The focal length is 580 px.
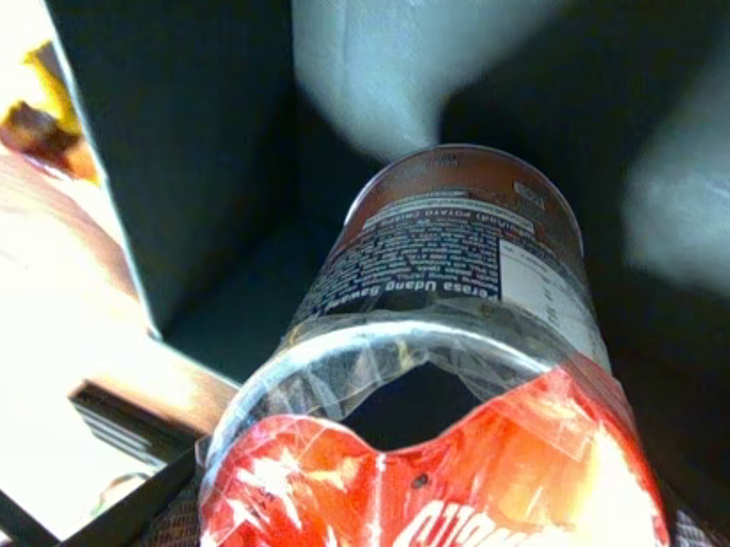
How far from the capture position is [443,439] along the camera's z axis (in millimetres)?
73

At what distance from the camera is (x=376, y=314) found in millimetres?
79

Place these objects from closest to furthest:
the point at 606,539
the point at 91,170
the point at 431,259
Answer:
the point at 606,539 < the point at 431,259 < the point at 91,170

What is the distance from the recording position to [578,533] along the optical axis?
69mm

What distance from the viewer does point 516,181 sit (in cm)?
13.0

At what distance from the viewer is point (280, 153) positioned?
203 millimetres

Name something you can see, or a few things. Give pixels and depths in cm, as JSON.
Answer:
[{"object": "plain dark walls", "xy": [176, 114], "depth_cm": 14.8}]

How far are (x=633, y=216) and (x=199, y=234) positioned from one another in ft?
0.42

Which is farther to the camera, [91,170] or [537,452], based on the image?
[91,170]

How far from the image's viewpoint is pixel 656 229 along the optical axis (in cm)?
15.6

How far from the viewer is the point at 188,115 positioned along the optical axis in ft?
0.50

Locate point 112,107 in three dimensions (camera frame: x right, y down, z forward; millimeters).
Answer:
(-55, -37, 130)

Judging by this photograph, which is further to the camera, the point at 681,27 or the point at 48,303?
the point at 48,303

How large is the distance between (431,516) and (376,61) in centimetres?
13.7

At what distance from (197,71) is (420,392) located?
0.363ft

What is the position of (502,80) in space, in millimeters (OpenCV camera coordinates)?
(38, -53, 154)

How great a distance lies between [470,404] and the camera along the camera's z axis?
0.07 meters

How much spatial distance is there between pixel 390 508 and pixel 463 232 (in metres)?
0.05
